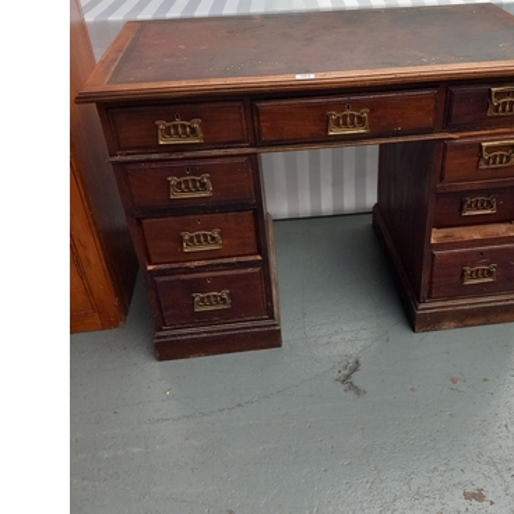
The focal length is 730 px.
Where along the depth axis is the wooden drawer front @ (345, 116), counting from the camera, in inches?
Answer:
approximately 68.5 in
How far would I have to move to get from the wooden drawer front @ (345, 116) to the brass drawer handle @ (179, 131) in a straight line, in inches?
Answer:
approximately 15.5 in
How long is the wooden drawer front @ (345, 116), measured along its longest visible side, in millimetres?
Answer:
approximately 430 mm
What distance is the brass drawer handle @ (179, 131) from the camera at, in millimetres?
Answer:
approximately 1711 mm
